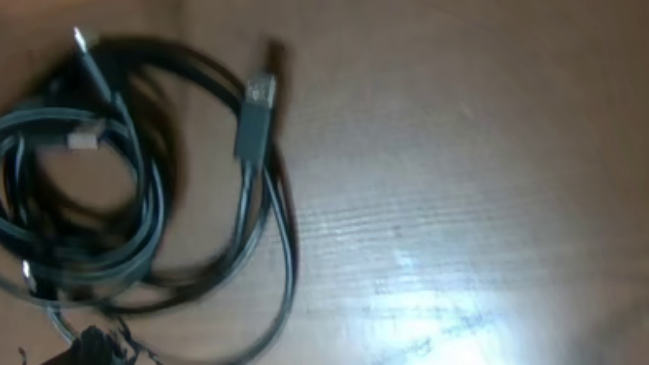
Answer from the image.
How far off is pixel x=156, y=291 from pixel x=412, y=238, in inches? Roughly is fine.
Estimated: 5 in.

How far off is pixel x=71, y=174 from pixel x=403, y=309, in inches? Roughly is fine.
Estimated: 7 in.

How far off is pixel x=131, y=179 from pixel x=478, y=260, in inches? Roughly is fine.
Estimated: 7 in.

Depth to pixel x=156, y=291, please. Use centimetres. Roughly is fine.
Roughly 29 cm from the viewpoint.

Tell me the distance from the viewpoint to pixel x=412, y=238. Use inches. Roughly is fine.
Somewhere near 10 in.

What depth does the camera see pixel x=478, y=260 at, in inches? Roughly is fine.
Roughly 10 in.

